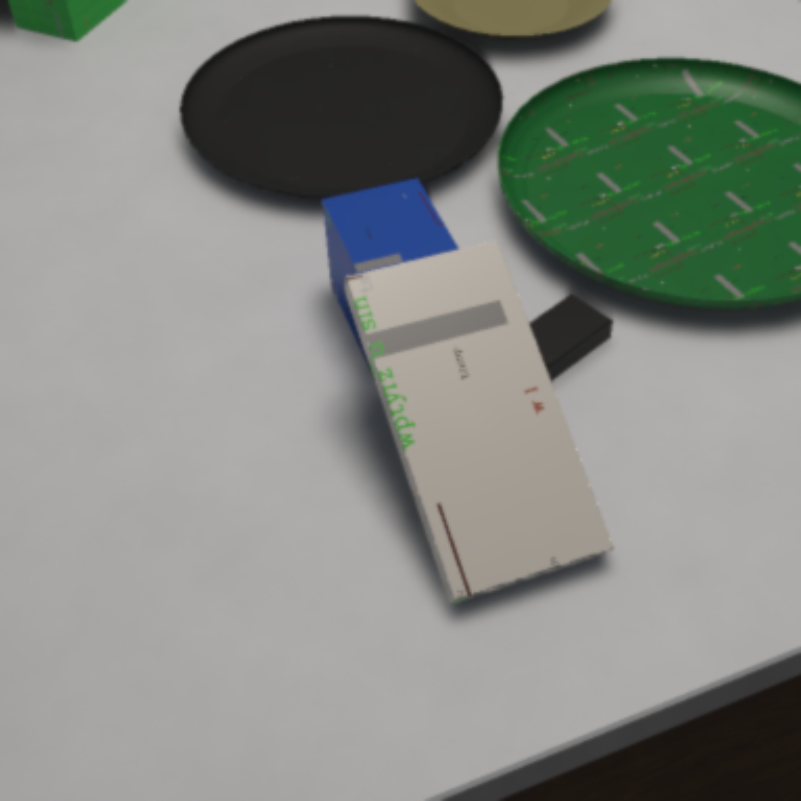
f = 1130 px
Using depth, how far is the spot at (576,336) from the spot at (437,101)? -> ~28 cm
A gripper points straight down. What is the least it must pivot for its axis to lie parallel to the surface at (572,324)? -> ~90 deg
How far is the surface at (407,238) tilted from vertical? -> ~90 deg
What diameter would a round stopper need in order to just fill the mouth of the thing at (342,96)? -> ~23 cm
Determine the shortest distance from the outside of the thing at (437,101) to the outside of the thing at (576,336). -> ~14 cm
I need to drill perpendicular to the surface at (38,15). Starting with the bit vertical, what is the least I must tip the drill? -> ~90 deg
